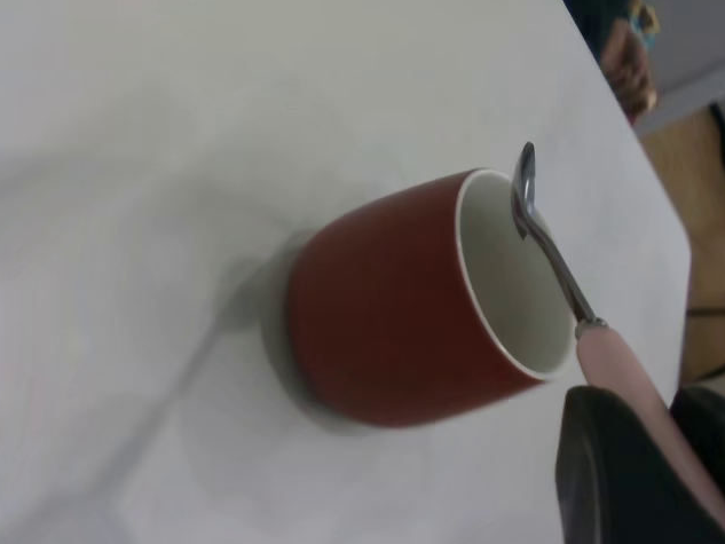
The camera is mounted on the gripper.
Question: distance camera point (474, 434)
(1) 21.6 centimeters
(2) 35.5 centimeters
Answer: 2

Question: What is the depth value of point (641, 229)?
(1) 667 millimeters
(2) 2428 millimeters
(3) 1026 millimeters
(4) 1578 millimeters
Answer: 1

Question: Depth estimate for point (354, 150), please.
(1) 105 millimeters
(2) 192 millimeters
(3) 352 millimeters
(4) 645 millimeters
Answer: 3

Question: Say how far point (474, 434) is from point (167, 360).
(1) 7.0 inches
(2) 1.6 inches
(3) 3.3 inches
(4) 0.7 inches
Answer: 1

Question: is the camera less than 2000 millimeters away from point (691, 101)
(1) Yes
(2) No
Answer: 1

